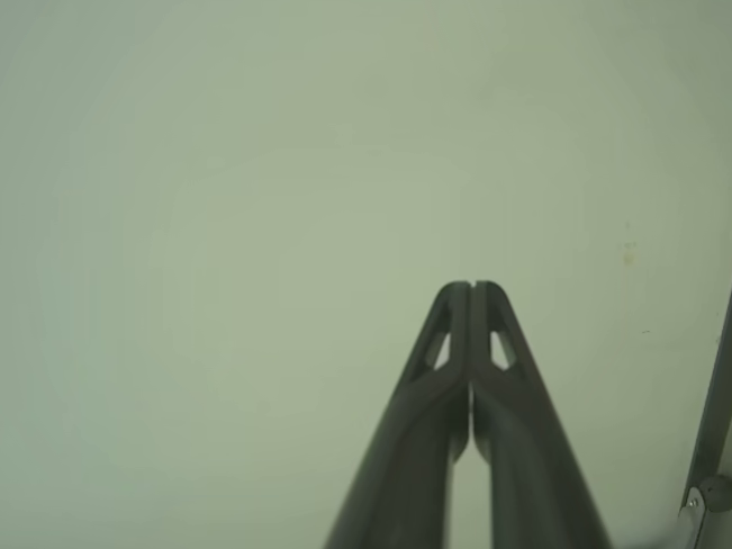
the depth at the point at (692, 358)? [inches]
29.5 in
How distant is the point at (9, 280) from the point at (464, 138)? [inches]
21.3 in
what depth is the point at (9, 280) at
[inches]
28.3 in
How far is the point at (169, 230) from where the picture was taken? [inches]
26.9 in
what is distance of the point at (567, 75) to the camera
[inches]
22.7 in
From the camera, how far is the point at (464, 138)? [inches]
24.4 in
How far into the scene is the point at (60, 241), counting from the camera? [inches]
27.3 in
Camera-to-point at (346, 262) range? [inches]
27.5 in
